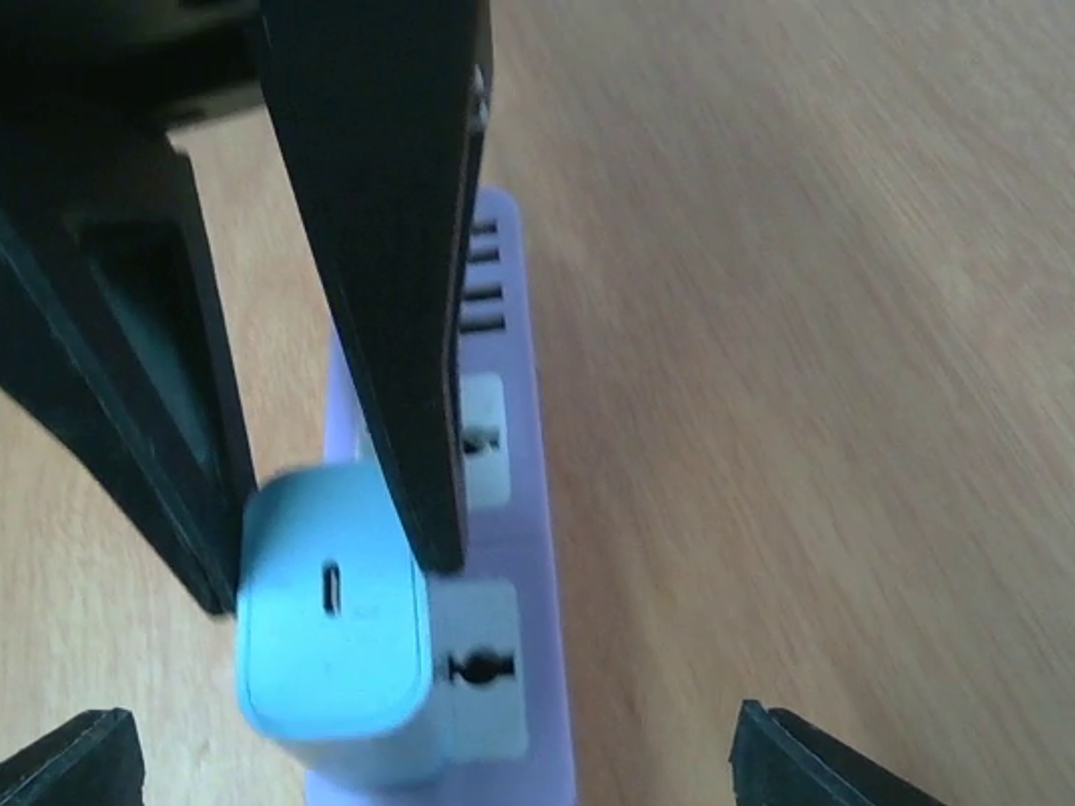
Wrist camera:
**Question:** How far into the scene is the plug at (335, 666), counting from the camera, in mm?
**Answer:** 108 mm.

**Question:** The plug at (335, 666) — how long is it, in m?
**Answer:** 0.053 m.

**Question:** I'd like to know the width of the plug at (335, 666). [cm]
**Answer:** 2.7 cm.

